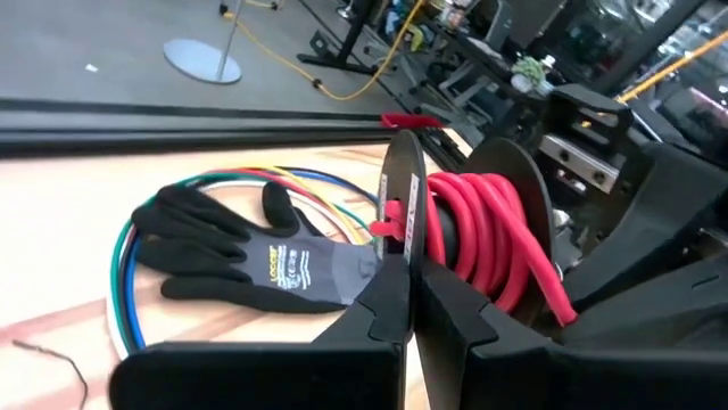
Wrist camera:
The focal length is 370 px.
**How far apart are the surface at (x=206, y=297) and the black glove at (x=245, y=264) in real space, point to point?**
4.0 cm

**how about the black glove at (x=245, y=264), is it farther than 60 cm from the camera**
no

**What's the straight distance from the surface at (x=490, y=164) over to the surface at (x=364, y=245)?**
25.8 cm

**What's the distance to the surface at (x=364, y=245) from the camera position?**
39.2 cm

**Report the depth value at the surface at (x=396, y=286).**
8.0 cm

**Is it the surface at (x=490, y=164) or the surface at (x=702, y=75) that's farther from the camera?**
the surface at (x=702, y=75)

